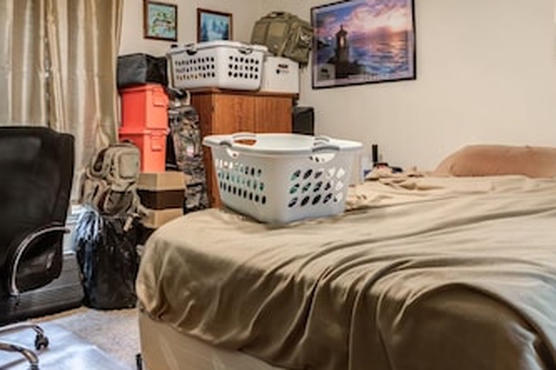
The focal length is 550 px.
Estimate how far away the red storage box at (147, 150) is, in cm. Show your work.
Edges: (118, 138), (167, 138)
Real span ~ 31.2 cm
Span in pixels = 167 - 118 = 49 px
Distance from the camera = focal length * real span / span in pixels = 550 * 31.2 / 49 = 350.2 cm
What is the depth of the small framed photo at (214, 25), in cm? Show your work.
Edges: (196, 25), (232, 25)
Real span ~ 28.0 cm
Span in pixels = 232 - 196 = 36 px
Distance from the camera = focal length * real span / span in pixels = 550 * 28.0 / 36 = 427.8 cm
